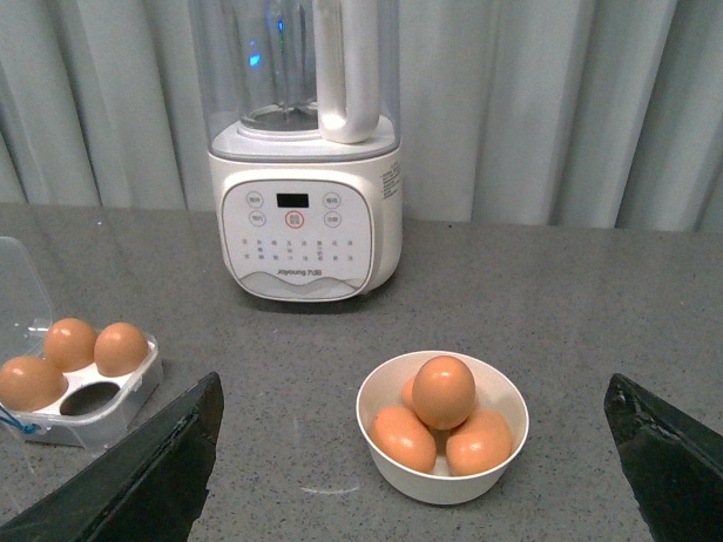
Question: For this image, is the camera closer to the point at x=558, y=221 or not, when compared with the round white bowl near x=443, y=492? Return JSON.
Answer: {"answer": false}

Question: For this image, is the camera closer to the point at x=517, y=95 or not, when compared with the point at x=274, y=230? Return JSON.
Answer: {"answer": false}

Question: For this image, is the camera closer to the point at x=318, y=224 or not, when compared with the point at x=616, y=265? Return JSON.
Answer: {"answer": true}

